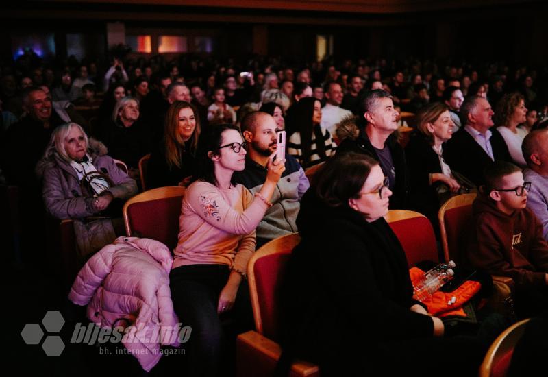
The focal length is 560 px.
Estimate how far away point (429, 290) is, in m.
2.436
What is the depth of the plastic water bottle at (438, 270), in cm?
253.7
